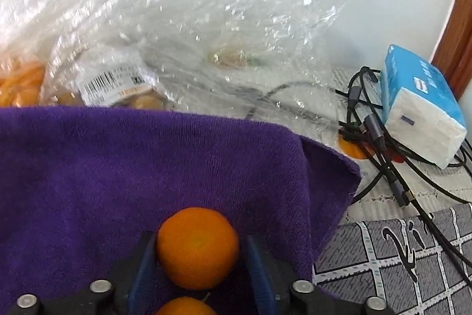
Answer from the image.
Operator: Which way, right or left, would the big orange @ (197, 241) travel in the picture if someone kicked it straight away from the tissue pack?
Robot: left
Operator: If this photo were flipped top-to-bottom, on which side would the tissue pack appear, right or left?
Robot: right
Operator: Calling sorted(objects, key=lambda o: o.y) on pixel coordinates with y pointing down, which is first, the big orange @ (197, 241) or the tissue pack?
Robot: the tissue pack
Operator: A curtain is lowered over the photo from its top edge. Which of the tissue pack or the big orange @ (197, 241) gets covered first?
Robot: the tissue pack
